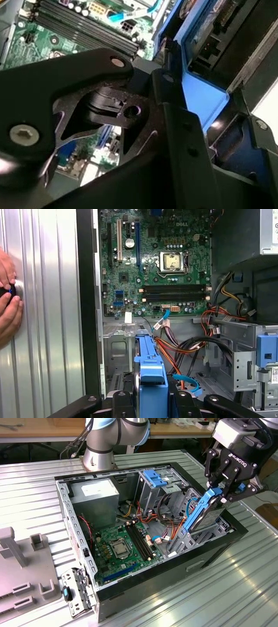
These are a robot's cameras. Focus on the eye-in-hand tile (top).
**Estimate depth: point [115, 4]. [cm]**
37.3 cm.

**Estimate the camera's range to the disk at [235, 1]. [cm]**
12.6 cm.

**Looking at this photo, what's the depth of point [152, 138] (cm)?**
9.4 cm.

